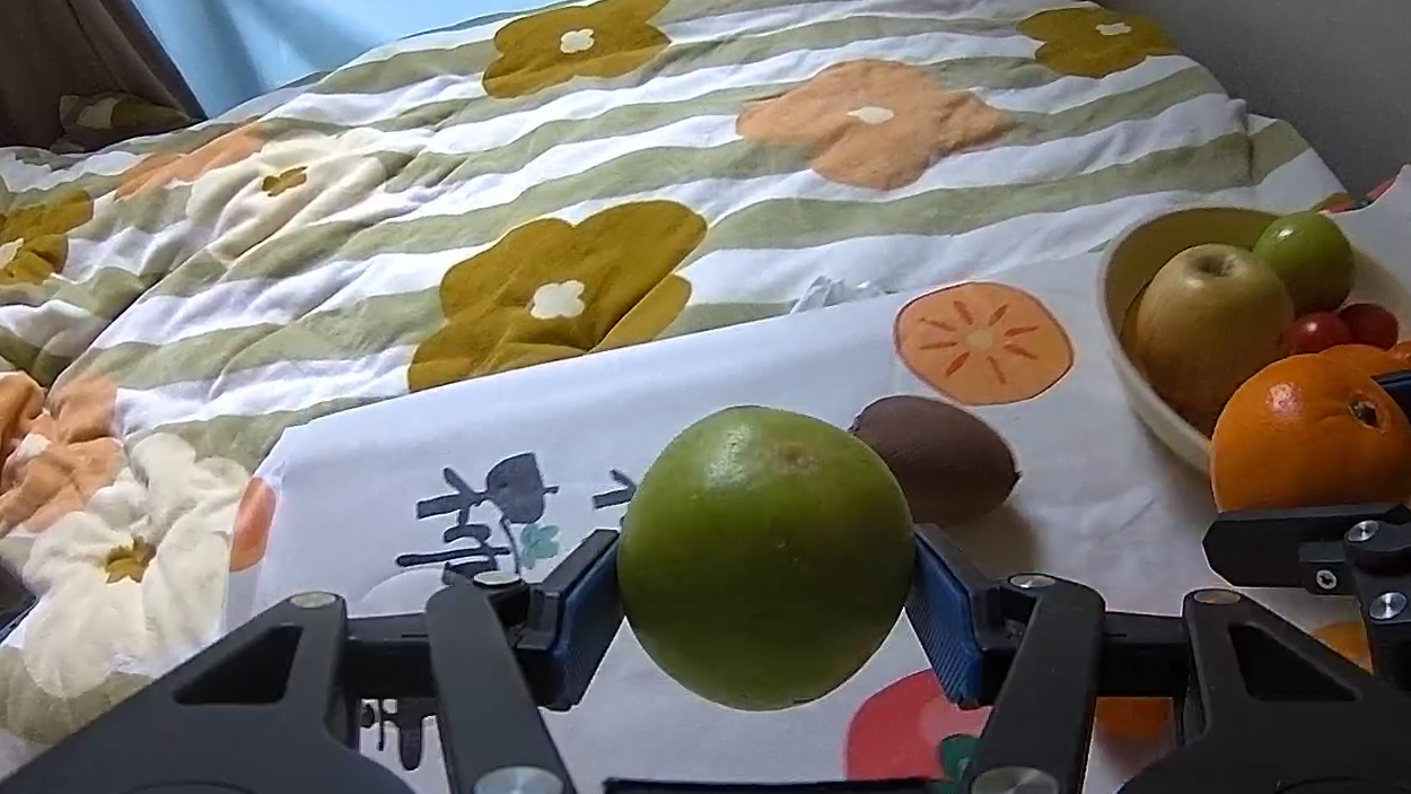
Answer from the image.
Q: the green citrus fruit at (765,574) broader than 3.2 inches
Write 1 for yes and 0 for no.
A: 0
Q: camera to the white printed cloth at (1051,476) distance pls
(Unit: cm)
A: Looks like 32.5 centimeters.
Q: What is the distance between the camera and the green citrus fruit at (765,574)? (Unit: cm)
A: About 11.8 centimeters from the camera.
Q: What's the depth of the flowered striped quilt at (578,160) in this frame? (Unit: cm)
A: Approximately 88.3 centimeters.
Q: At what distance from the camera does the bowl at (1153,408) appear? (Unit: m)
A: 0.302 meters, roughly.
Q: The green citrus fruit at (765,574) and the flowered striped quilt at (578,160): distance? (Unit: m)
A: ~0.828 meters
